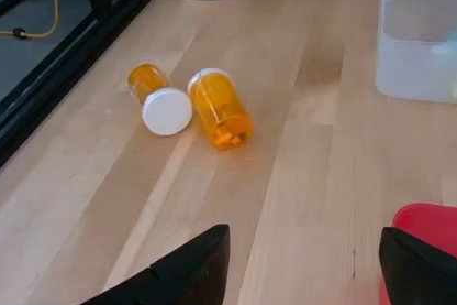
The physical width of the translucent orange medicine bottle at (225, 121) comes out to 3.9 cm.
The white cap at (167, 102) is roughly 4.5 cm across.
The object referred to as the translucent orange medicine bottle at (225, 121) is roughly 7.7 cm long.
In this image, the depth of the translucent orange medicine bottle at (225, 121) is roughly 31.2 cm.
